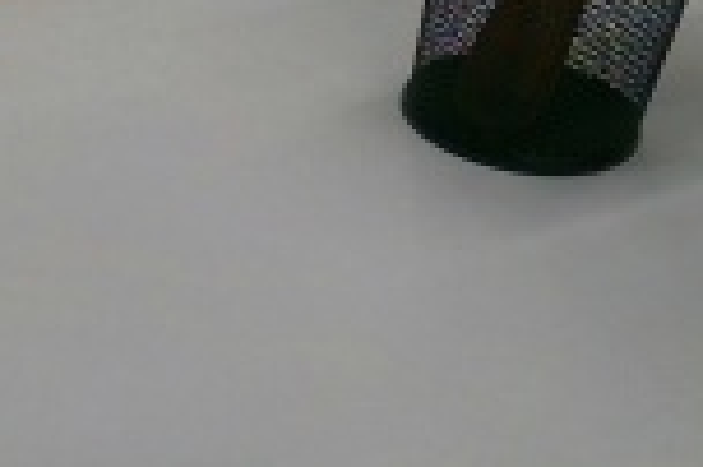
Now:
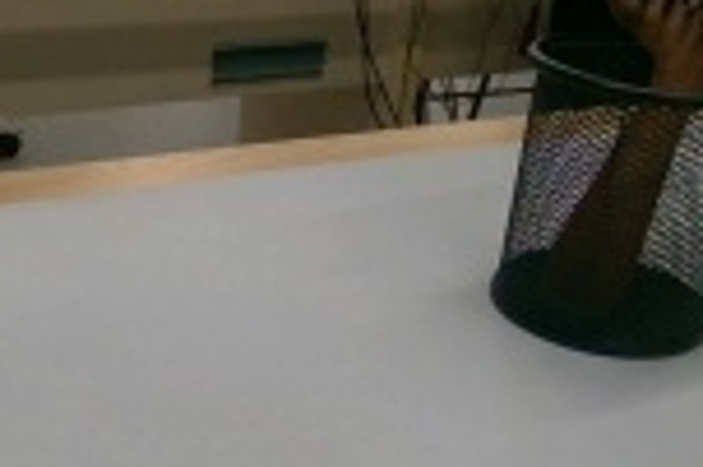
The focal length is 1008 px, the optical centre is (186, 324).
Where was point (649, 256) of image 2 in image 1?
[577, 58]
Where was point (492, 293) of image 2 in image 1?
[403, 105]
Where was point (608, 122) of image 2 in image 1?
out of view
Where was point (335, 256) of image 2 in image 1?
[232, 67]
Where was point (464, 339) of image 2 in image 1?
[375, 159]
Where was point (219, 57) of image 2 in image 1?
out of view
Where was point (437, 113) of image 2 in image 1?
out of view
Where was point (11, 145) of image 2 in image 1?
out of view
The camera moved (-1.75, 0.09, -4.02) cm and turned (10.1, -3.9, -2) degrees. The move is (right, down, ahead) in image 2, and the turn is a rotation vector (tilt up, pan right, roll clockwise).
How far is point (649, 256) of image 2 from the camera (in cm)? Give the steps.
In image 1: (577, 58)
Lens distortion: small
Without the rotation = (577, 58) rotated by (-10.1, 3.9, 2) degrees = (651, 251)
Disparity in y = 251 - 256 = -5 px, too small to triangulate
Depth ~ 34.8 cm
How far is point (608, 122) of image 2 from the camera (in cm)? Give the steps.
In image 1: out of view, so can't triangulate
Depth ~ 33.3 cm
